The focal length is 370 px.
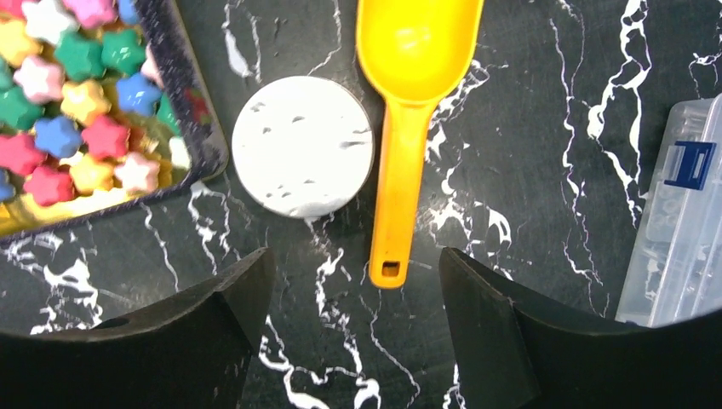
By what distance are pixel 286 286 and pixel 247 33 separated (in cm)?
15.7

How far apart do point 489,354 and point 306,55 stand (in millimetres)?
188

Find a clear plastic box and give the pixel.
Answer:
[682,221]

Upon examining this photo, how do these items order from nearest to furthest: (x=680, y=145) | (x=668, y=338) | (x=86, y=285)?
(x=668, y=338) → (x=680, y=145) → (x=86, y=285)

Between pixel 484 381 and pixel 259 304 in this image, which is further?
pixel 259 304

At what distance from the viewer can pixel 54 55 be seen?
198 millimetres

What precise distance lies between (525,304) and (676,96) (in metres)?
0.239

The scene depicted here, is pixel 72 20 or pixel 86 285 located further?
pixel 86 285

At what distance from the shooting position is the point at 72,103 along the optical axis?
195 millimetres

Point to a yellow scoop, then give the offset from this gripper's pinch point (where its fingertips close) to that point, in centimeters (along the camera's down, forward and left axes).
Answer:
(409, 102), offset (-7.1, 3.3, -2.6)

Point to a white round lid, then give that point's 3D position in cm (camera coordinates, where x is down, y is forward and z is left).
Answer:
(302,147), at (-3.5, 21.6, 3.4)

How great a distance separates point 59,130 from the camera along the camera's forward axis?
198mm

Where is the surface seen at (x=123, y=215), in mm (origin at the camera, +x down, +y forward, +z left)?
(4, 229, 149)

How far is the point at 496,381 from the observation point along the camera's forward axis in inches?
3.47

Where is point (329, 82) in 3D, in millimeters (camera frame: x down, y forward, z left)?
(-75, 219, 19)

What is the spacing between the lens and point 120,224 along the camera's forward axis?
0.230 m

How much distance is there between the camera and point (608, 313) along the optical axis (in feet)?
0.865

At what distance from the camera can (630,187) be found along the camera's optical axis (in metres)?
0.245

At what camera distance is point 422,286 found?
25.1 centimetres

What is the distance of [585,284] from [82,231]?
33.7 centimetres
